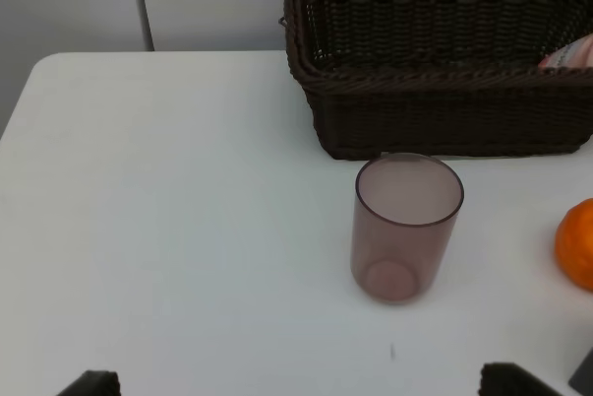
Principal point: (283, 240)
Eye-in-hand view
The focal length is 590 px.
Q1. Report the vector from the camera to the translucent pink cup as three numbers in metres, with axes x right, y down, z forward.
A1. (0.087, -0.031, 0.408)

